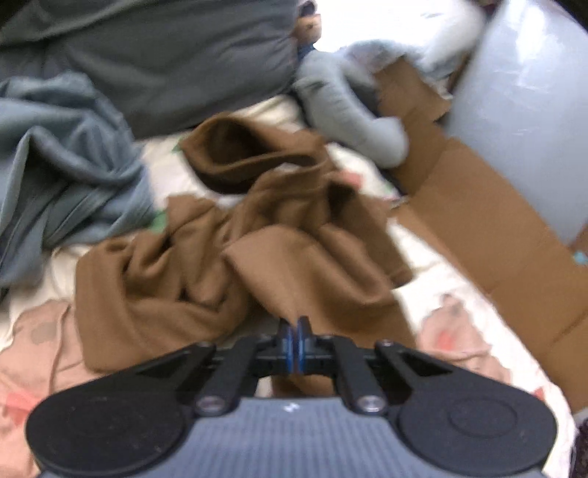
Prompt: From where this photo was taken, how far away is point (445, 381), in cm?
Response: 6.1

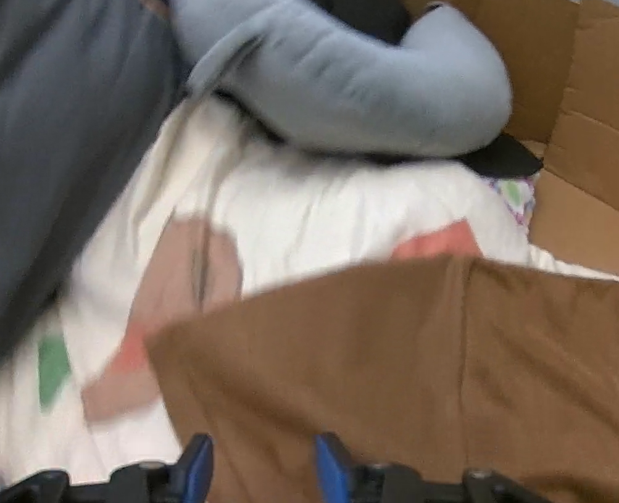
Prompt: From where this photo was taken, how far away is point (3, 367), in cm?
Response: 26.8

